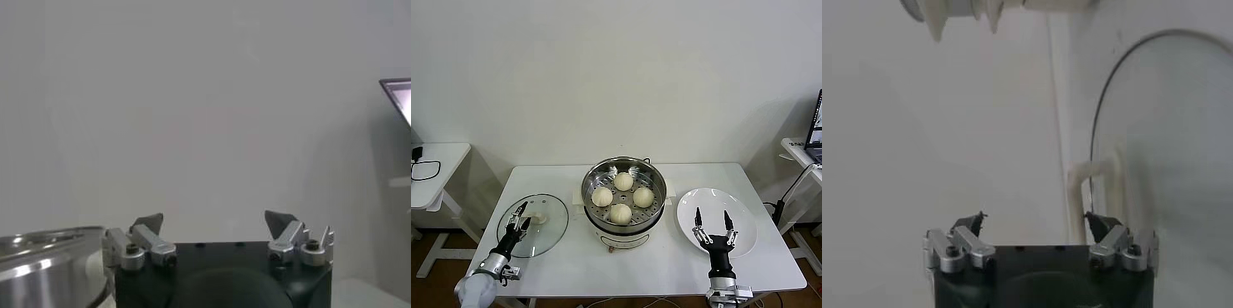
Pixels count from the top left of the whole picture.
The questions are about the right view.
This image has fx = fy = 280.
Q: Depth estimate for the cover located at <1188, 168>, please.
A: Roughly 20.0 centimeters
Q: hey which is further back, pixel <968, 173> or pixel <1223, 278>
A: Pixel <968, 173>
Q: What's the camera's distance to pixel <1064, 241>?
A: Roughly 56.7 centimeters
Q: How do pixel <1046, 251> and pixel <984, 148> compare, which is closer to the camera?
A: Pixel <1046, 251>
